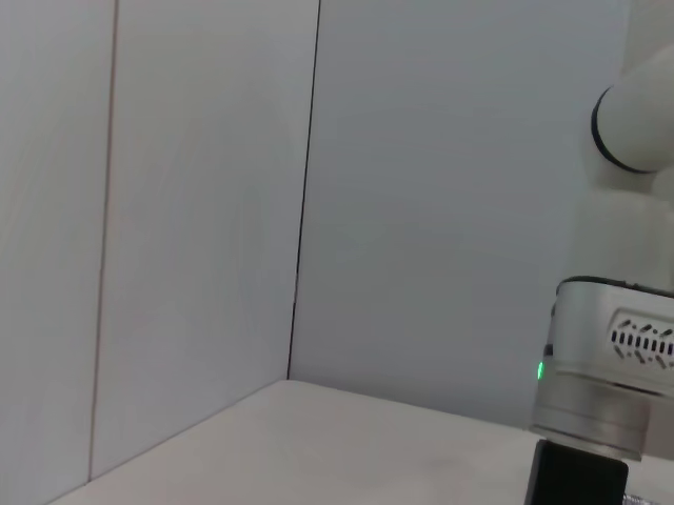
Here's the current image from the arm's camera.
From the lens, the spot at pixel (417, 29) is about 31.7 in away.
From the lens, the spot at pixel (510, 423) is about 31.5 in away.
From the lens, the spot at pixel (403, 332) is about 32.7 in away.
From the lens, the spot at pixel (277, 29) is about 29.1 in away.
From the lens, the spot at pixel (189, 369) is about 25.7 in away.
